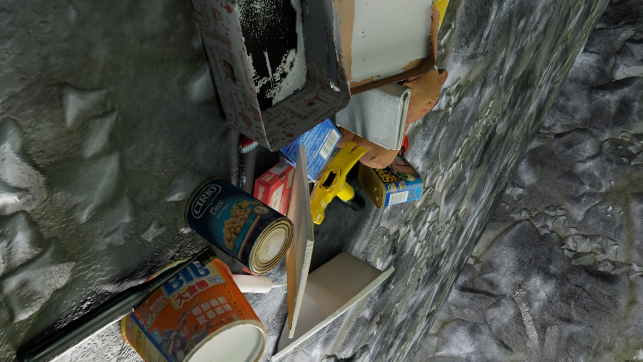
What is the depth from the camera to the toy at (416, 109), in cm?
74.2
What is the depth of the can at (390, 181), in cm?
85.1
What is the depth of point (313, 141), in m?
0.633
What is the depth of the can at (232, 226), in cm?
54.5
